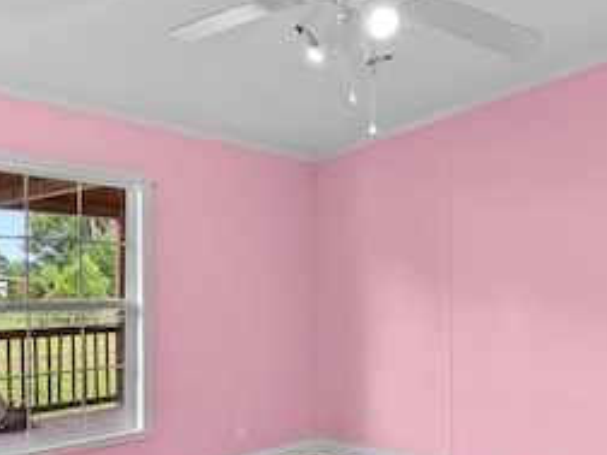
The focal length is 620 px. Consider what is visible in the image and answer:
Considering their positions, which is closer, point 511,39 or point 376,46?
point 511,39

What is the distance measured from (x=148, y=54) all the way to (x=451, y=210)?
7.53 feet

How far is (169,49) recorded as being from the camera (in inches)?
138

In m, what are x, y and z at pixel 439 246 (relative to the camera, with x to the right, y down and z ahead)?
(1.06, 0.17, 4.58)

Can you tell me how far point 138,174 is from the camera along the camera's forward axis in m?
4.39

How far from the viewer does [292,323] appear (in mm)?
5277

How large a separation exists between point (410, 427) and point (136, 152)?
2.83 m

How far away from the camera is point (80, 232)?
13.6 feet

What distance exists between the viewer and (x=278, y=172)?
5314mm

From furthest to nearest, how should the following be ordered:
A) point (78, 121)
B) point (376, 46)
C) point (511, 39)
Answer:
point (78, 121) > point (376, 46) > point (511, 39)

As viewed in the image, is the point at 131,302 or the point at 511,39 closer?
the point at 511,39

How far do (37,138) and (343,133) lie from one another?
2.16m

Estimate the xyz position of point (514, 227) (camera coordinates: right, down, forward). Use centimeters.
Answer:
(148, 2, 415)

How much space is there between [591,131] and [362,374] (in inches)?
101

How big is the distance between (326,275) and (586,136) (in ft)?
8.04

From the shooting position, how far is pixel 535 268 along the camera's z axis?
13.1ft

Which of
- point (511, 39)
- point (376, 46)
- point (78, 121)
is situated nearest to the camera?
point (511, 39)

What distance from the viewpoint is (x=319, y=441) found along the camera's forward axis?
5257 millimetres

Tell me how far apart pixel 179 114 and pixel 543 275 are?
2685 millimetres

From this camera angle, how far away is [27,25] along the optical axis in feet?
10.6

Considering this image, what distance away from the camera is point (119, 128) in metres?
4.36

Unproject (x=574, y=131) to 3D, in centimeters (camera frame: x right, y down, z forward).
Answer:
(178, -61, 392)
